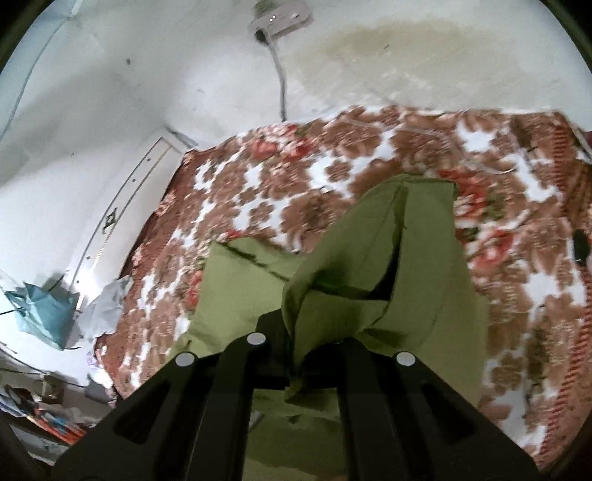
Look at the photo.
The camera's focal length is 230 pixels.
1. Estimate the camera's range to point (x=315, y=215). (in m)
0.599 m
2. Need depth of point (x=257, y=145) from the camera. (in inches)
33.1 in
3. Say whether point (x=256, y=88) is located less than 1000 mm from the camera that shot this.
Yep
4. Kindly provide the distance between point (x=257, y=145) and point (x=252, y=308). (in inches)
25.0 in
